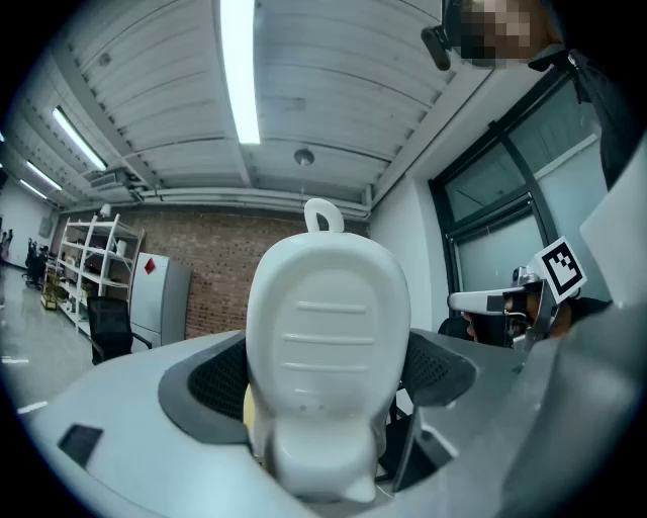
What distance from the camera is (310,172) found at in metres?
1.914

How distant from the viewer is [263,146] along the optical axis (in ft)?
4.819

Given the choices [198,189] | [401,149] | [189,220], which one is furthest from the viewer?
[189,220]

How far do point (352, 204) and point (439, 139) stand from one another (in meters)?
1.258

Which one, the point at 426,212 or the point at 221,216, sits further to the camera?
the point at 221,216

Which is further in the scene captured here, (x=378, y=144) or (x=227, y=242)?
(x=227, y=242)

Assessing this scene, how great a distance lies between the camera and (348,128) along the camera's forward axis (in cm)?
127.7

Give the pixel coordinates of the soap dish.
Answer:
(326, 354)

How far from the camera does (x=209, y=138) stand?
1.237 m

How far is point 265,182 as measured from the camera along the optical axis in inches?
82.08

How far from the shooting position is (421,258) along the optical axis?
1300 millimetres

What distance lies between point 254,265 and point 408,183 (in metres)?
2.170

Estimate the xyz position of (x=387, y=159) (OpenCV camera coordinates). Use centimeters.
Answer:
(75.7, -118.7, 159.7)

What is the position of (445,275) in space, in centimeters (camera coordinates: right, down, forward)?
(111.6, 17.6, 120.3)

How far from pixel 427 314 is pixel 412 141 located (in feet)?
5.607

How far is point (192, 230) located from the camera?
1.842 metres

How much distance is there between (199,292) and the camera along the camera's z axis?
167.6 centimetres

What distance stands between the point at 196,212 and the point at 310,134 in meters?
2.027
